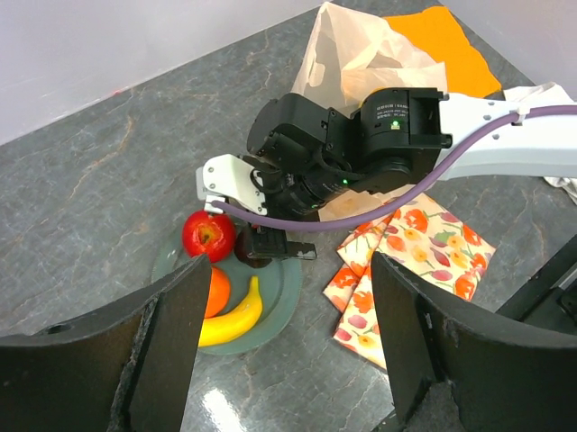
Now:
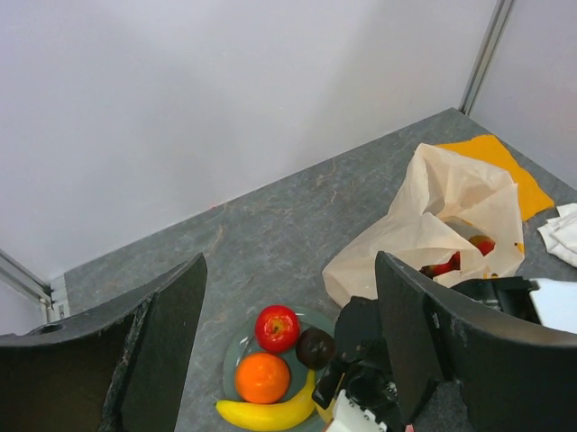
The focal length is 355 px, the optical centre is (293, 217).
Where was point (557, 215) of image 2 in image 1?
[504, 99]
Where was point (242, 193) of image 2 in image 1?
[154, 75]
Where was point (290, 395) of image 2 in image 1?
[232, 305]
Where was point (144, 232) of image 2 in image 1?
[23, 128]
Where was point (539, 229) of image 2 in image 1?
hidden
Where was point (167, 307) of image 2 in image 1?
on the gripper
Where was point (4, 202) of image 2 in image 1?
out of view
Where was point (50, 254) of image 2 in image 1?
out of view
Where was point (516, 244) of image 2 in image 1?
hidden
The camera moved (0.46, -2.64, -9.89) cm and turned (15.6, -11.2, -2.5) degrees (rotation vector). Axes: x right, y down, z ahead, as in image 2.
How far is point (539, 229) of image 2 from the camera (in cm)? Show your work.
In image 1: hidden, so can't triangulate
Estimated depth ≈ 74.5 cm
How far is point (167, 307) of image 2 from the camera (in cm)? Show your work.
In image 1: it moves with the camera, so can't triangulate
Estimated depth ≈ 10.2 cm
